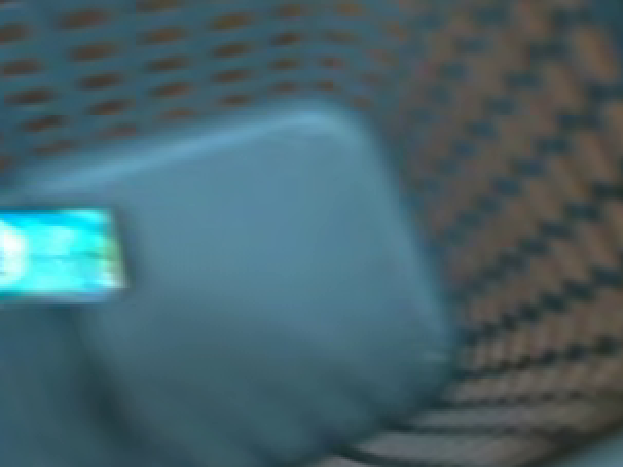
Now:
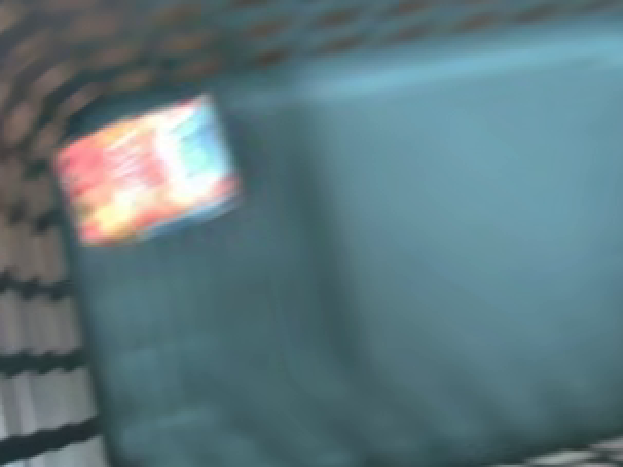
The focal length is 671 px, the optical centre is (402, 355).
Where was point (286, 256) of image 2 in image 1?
[40, 338]
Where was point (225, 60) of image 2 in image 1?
out of view
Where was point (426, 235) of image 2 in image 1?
[172, 299]
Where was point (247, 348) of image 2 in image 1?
[13, 429]
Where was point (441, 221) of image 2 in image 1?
[183, 284]
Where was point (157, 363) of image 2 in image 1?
out of view
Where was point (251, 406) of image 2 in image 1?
out of view
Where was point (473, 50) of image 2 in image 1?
[186, 137]
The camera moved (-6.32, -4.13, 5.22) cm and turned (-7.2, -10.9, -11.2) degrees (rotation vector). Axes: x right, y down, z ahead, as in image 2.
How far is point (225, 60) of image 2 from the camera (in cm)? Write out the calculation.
Same point in image 1: out of view, so can't triangulate
Estimated depth ≈ 33.7 cm
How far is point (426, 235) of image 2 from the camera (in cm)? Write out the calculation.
Same point in image 1: (172, 299)
Lens distortion: small
Without the rotation = (172, 299) rotated by (7.2, 10.9, 11.2) degrees = (326, 187)
Disparity in x = 326 − 426 = -100 px
Pixels from centre = 326 − 402 = -76 px
Depth = (focal length × move right − pixels from centre × move ahead) ÷ disparity = (671 × (-6.32) − (-76) × 5.22) ÷ (-100) = (-4240.72 − (-396.72)) ÷ (-100) = -3844 ÷ (-100) = 38.4 cm
